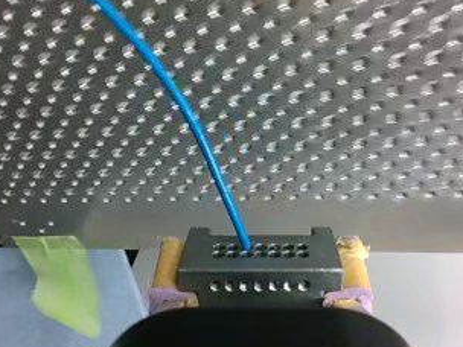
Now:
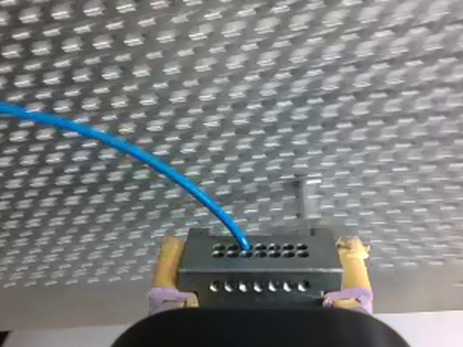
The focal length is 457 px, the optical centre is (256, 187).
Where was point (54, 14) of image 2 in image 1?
out of view
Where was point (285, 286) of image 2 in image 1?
moved
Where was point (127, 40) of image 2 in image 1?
out of view
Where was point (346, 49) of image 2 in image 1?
out of view
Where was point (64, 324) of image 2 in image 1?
hidden
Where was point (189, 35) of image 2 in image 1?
out of view
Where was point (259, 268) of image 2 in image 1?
moved
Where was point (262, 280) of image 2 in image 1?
moved
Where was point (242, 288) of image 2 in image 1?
moved
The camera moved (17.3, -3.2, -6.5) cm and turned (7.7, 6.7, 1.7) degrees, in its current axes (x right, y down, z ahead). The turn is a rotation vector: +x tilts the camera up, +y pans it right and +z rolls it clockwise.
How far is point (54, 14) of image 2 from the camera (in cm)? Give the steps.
Match in image 1: out of view, so can't triangulate
Estimated depth ≈ 27.5 cm
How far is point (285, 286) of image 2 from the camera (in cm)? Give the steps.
Match in image 1: it moved, so can't triangulate
Estimated depth ≈ 11.2 cm
